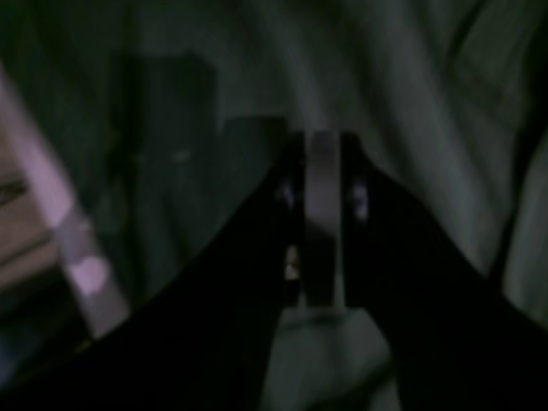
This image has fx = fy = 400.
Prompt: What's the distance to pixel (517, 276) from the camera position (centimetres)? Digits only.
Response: 17.5

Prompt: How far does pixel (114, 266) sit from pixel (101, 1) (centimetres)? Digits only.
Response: 11.6

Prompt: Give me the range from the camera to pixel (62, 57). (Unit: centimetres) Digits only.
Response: 18.2

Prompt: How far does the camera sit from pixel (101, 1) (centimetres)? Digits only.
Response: 17.5

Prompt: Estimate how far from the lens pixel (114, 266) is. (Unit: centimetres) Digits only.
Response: 20.0

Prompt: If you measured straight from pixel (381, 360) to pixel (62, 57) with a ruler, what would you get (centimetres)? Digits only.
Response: 19.8

